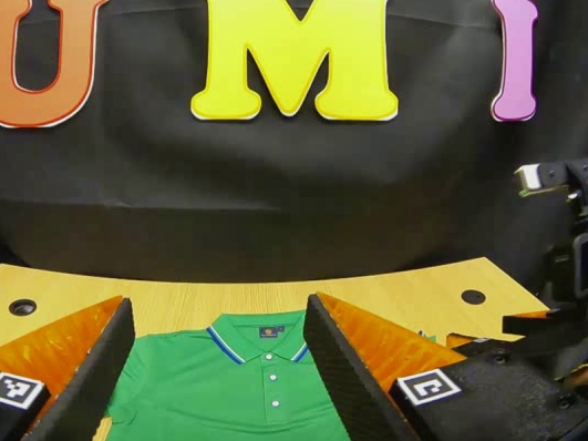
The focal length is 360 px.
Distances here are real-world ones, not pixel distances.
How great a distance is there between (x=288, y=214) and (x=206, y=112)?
0.232 metres

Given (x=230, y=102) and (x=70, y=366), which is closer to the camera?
(x=70, y=366)

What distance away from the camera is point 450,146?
57.8cm

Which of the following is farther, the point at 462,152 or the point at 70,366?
the point at 462,152

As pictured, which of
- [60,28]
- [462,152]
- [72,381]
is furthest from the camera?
[462,152]

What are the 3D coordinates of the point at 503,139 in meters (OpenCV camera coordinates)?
(0.425, -0.154, 0.595)

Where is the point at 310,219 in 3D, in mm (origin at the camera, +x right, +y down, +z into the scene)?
(29, 0, 602)

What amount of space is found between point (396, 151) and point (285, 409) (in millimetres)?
465

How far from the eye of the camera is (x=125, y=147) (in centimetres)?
49.6

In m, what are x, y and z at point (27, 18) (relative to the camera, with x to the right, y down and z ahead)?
(-0.445, -0.374, 0.368)

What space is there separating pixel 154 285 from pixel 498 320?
615mm

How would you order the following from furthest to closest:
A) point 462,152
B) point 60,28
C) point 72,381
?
point 462,152
point 60,28
point 72,381

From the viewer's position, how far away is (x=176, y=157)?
0.515 meters

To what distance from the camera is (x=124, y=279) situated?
0.588m

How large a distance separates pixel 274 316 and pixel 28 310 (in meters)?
0.409

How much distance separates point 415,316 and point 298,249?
250 mm

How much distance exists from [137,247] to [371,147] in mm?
442

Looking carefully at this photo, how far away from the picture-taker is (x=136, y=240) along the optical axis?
562mm

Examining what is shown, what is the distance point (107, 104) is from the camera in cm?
46.3

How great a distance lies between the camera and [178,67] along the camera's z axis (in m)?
0.466

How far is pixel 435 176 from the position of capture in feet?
1.967

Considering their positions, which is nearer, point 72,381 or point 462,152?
point 72,381

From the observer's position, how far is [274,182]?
55.6cm
